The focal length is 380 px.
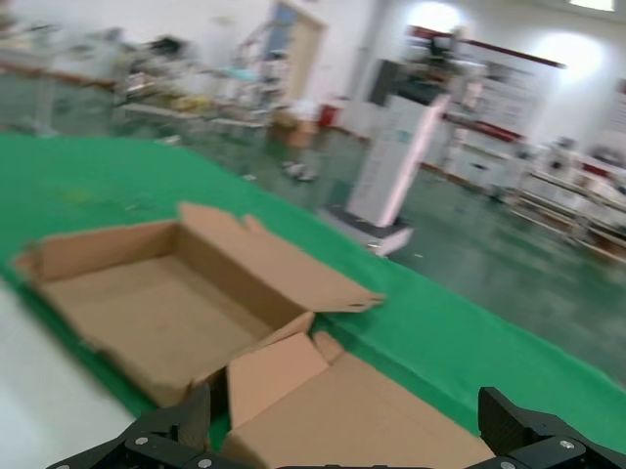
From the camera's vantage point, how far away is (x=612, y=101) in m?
5.40

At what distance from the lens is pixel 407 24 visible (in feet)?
20.25

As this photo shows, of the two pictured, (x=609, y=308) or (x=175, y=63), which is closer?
(x=609, y=308)

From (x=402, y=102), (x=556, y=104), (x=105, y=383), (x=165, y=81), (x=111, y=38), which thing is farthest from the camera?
(x=556, y=104)

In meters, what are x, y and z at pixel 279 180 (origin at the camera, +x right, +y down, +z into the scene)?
(-0.374, -0.591, 4.009)

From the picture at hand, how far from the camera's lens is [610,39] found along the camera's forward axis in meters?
5.27

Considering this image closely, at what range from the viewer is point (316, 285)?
0.57m

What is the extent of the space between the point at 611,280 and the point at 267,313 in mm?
5308

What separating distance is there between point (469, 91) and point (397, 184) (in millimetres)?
780

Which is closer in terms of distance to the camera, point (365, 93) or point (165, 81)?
point (165, 81)

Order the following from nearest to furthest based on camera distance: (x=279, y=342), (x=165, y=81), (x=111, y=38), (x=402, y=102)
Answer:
(x=279, y=342) < (x=402, y=102) < (x=111, y=38) < (x=165, y=81)

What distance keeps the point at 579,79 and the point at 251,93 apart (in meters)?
4.82

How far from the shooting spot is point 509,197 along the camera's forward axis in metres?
6.04

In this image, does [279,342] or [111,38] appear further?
[111,38]

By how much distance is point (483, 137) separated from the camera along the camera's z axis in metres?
6.01

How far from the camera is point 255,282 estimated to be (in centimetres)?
48.8

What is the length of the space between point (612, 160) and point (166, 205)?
6772 millimetres

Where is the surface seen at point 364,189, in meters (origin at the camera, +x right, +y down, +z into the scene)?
(0.339, -0.330, 2.648)

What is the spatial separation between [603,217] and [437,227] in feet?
10.09

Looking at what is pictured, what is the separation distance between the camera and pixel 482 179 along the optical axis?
6151mm

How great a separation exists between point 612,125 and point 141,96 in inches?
255.17

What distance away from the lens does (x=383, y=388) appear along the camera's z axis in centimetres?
43.8

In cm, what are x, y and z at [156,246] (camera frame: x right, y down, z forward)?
(-21.8, 1.4, 52.6)
